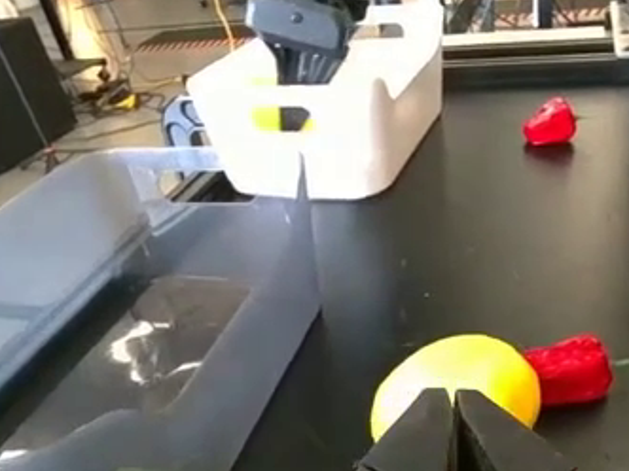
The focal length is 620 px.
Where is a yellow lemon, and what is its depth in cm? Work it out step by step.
Pixel: (468, 362)
Edges: (378, 391), (537, 377)
Size in pixels = sqrt((537 - 378)^2 + (391 - 377)^2) = 160 px
Actual size ≈ 5.7 cm
Distance from the camera = focal length * actual size / size in pixels = 620 * 5.7 / 160 = 22.1 cm
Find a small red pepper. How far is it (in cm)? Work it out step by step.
Pixel: (550, 129)
Edges: (527, 121), (575, 121)
Size in pixels = 575 - 527 = 48 px
Actual size ≈ 3.3 cm
Distance from the camera = focal length * actual size / size in pixels = 620 * 3.3 / 48 = 42.6 cm
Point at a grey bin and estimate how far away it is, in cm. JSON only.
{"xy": [203, 252], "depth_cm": 34.6}
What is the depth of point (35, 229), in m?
0.293
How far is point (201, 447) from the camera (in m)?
0.216
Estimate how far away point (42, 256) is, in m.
0.299
